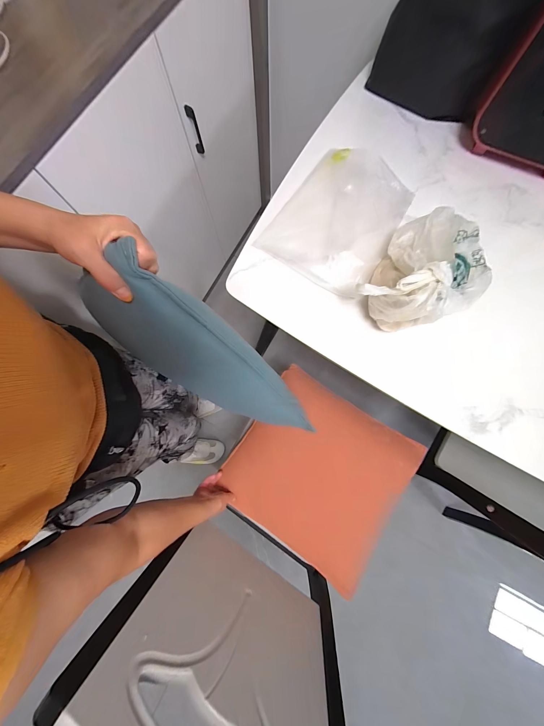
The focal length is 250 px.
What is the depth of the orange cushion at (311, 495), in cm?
65.5
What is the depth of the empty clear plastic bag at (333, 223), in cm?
52.5
